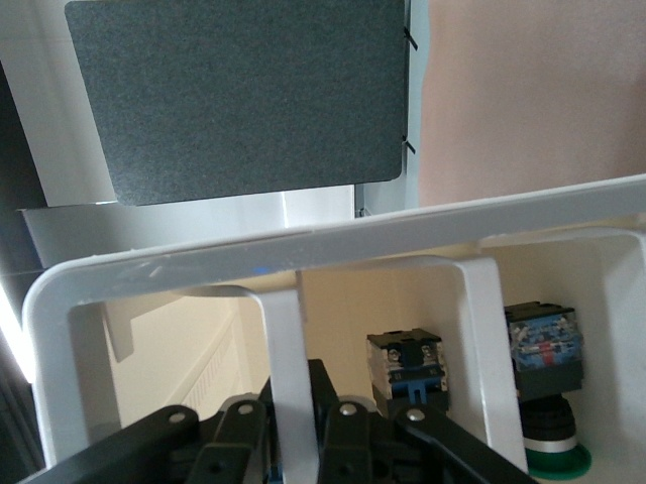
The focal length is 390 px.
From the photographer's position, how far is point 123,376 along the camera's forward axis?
137mm

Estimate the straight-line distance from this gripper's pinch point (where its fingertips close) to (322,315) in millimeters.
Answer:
66

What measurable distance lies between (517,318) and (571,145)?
17.9 cm

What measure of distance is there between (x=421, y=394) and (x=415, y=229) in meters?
0.097

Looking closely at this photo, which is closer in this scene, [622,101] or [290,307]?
[290,307]

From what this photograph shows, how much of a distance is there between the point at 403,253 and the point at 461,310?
0.035 metres

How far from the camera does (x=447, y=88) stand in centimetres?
47.8

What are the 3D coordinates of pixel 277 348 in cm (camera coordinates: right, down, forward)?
(-1.5, 3.1, 11.9)

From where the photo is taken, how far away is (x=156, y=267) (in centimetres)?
11.2

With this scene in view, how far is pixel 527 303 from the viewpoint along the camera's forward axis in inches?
8.18

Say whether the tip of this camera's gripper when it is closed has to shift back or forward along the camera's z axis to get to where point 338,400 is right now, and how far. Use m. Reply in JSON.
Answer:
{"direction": "back", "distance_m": 0.039}

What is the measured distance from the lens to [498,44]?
370 mm

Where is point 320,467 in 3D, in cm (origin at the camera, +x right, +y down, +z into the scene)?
(-0.1, 5.0, 8.7)

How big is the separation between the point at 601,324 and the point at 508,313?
40 mm

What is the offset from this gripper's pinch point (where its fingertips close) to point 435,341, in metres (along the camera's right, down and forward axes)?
(0.062, -0.017, 0.022)

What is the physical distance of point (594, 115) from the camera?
27.1cm

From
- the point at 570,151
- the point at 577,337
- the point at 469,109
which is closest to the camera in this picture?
the point at 577,337

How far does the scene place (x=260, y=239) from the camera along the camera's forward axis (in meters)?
0.116

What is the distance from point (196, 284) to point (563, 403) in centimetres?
18.2

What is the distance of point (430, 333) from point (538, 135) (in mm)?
230

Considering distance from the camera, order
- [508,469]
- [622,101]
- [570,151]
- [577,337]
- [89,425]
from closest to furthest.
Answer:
1. [508,469]
2. [89,425]
3. [577,337]
4. [622,101]
5. [570,151]

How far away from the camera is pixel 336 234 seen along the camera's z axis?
118mm

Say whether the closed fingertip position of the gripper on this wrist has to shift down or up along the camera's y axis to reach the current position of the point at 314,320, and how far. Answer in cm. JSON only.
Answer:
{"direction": "up", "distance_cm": 2.0}

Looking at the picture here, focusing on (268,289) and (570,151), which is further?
(570,151)

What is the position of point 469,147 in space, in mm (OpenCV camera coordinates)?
(164, -113, 445)

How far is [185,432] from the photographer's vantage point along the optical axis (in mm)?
108

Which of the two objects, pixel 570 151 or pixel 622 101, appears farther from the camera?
pixel 570 151
